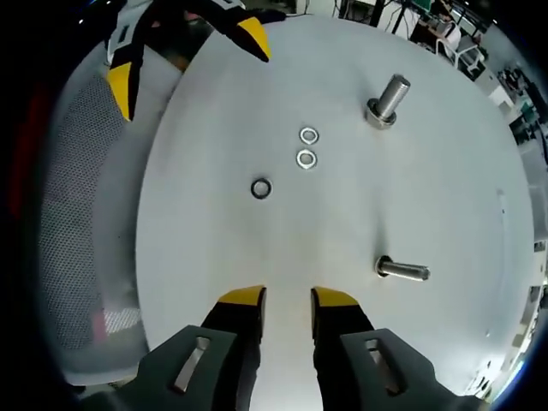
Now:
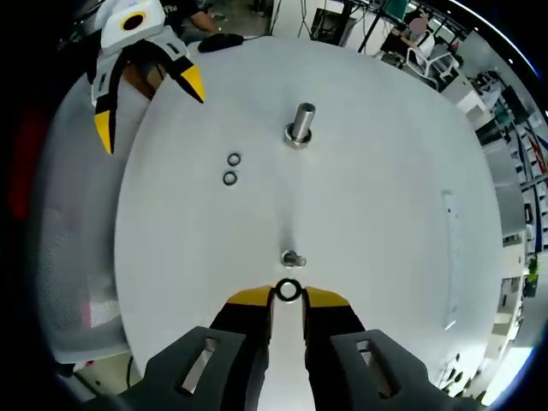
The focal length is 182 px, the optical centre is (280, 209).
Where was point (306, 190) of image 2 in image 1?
[396, 179]
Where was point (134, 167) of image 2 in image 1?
[166, 145]
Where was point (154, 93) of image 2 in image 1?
[189, 66]
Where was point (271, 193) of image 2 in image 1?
[359, 180]
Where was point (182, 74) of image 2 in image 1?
[239, 24]
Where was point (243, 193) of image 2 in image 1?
[323, 178]
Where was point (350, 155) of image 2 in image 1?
[428, 143]
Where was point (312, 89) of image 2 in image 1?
[376, 69]
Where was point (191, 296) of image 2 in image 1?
hidden
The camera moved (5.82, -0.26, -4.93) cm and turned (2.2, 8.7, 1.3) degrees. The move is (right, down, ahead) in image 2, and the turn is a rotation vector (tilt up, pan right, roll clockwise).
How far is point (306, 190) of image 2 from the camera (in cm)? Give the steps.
In image 1: (396, 179)
Lens distortion: too large to triangulate
Estimated depth ≈ 22.1 cm
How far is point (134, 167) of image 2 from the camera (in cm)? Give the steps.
In image 1: (166, 145)
Lens distortion: too large to triangulate
Estimated depth ≈ 20.2 cm
